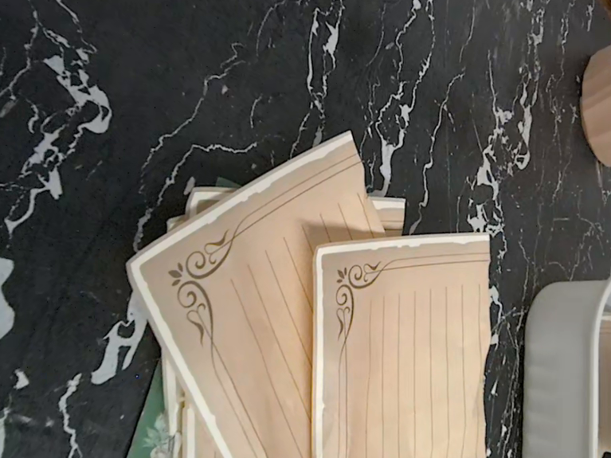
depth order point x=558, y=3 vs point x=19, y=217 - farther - Point x=558, y=3
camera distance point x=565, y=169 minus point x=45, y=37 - 0.22 meters
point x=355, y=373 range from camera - 0.25 meters
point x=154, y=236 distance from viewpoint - 0.24 meters
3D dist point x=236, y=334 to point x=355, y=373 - 0.06 meters
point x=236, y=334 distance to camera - 0.23 meters
